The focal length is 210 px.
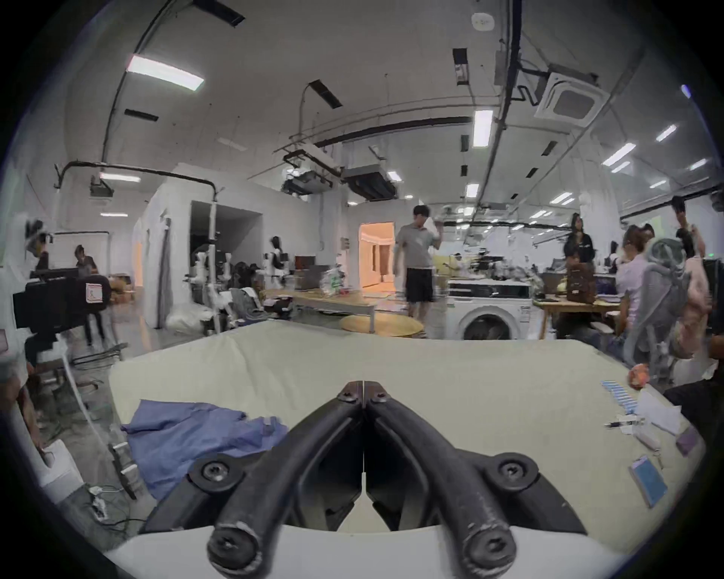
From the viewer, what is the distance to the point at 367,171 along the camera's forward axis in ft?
16.025

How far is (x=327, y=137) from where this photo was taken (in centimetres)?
516.3

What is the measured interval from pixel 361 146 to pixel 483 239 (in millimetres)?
5508

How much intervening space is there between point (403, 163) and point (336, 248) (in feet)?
14.152

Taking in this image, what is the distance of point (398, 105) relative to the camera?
4.069 meters

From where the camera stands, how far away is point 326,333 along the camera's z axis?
117.0 centimetres

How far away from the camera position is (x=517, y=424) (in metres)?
0.352

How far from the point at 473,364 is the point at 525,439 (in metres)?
0.435

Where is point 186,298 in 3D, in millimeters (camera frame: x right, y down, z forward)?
(-3157, 158, 3015)

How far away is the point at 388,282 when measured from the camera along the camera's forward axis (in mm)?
6573

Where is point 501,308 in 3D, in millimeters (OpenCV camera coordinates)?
(884, 116, 1178)

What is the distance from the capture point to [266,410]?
0.454 meters

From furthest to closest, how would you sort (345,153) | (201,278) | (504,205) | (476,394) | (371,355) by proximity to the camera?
(504,205) > (345,153) > (201,278) > (371,355) > (476,394)

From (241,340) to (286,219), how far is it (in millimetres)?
5129

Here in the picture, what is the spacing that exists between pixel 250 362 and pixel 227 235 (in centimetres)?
559.9

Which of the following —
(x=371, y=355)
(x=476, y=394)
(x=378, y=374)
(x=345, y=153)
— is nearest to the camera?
(x=476, y=394)

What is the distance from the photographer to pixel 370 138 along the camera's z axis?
5.820 m

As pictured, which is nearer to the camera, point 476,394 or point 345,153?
point 476,394

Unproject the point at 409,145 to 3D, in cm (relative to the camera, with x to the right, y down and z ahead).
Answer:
(159.3, -484.5, 602.7)

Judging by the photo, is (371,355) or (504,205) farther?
(504,205)

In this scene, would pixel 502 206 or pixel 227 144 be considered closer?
pixel 227 144

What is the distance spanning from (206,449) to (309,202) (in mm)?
6700

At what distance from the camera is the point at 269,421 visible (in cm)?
41.0
